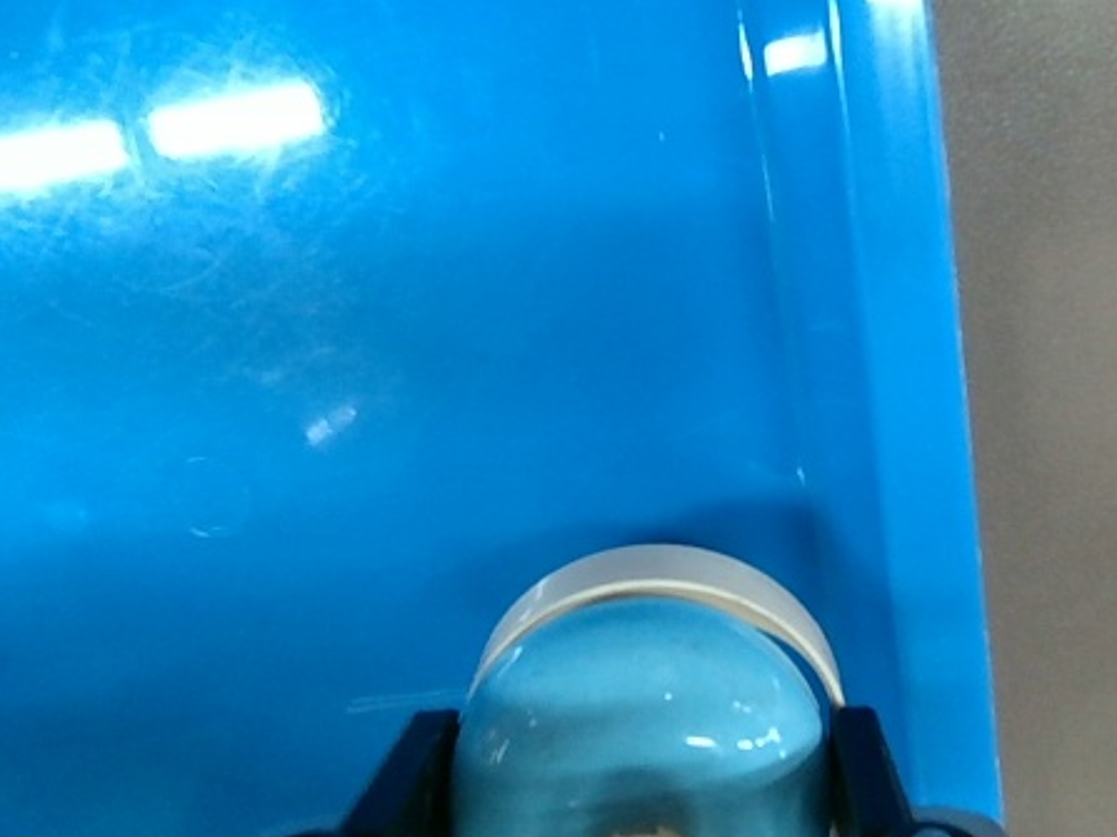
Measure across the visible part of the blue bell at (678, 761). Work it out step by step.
Physical size ~ 5.5 cm
Edges: (454, 793), (833, 739)
Apparent size = sqrt((833 - 454)**2 + (793 - 739)**2) = 383 px
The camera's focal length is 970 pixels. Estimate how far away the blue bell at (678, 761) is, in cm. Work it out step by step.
Distance from the camera = focal length * physical size / apparent size = 970 * 5.5 / 383 = 13.9 cm
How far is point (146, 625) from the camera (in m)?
0.19
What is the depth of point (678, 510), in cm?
18.0
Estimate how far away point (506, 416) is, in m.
0.18
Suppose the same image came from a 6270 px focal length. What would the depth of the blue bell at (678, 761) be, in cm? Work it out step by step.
Distance from the camera = focal length * physical size / apparent size = 6270 * 5.5 / 383 = 90.0 cm
